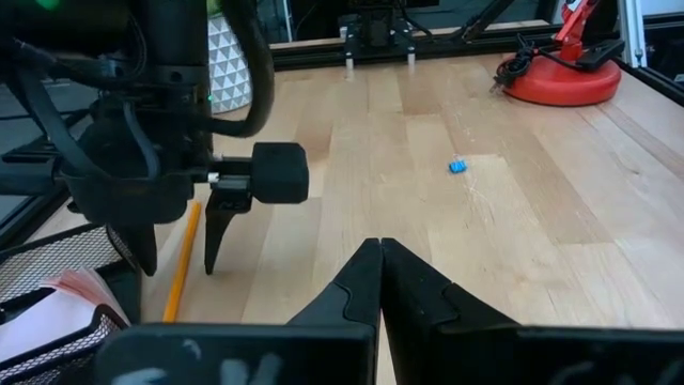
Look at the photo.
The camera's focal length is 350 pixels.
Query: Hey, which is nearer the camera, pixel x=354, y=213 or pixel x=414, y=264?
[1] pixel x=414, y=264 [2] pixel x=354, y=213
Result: 1
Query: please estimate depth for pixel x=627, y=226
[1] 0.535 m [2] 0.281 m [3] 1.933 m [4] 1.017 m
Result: 2
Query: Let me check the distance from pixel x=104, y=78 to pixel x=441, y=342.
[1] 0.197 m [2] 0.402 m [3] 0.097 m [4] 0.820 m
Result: 1
